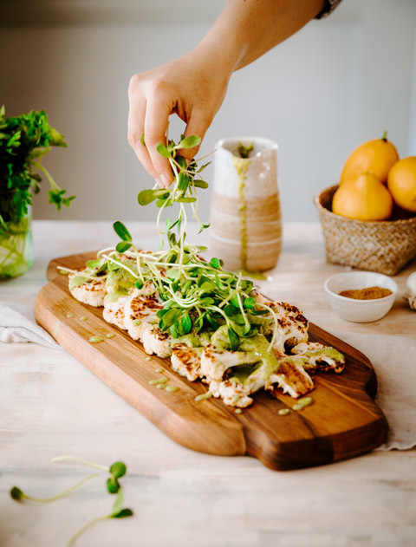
From where this photo was taken, how far away is the lemon @ [363, 198]? (Unit: cm) Spell it out.
one hundred fourteen centimetres
How far from the camera would you say the small white bowl @ [360, 305] is? (Unit: cm) Spell it out.
one hundred four centimetres
I'm trying to figure out how much farther back the spot at pixel [237, 181] is than the wooden serving board @ [211, 417]. Any idea? (Unit: cm) Spell it out.
thirty centimetres
Hey, which is nearer the camera, the ceramic pitcher @ [245, 205] or the spot at pixel [107, 328]?
the spot at pixel [107, 328]
Do you think the spot at pixel [263, 271] or the spot at pixel [113, 358] is closer to the camera?
the spot at pixel [113, 358]
